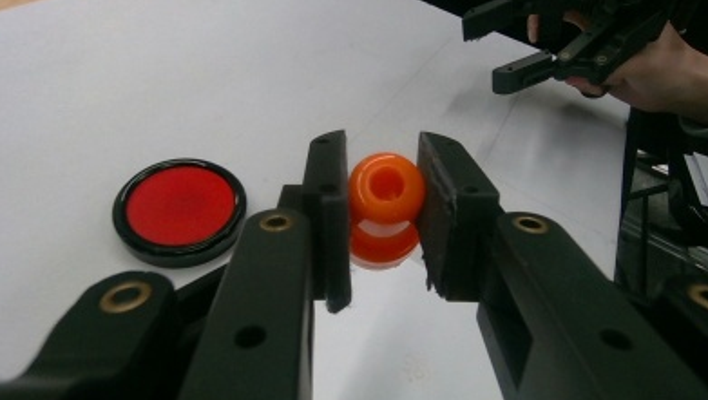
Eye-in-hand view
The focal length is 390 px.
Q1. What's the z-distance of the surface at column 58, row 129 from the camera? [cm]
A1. 24.7 centimetres

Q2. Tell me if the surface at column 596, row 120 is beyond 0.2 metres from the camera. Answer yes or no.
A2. yes

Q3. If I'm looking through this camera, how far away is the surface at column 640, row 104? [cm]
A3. 33.1 centimetres

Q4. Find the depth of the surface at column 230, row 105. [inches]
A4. 11.5 inches

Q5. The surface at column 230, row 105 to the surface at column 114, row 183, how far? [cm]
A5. 9.9 centimetres

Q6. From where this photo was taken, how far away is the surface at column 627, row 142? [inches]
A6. 14.6 inches

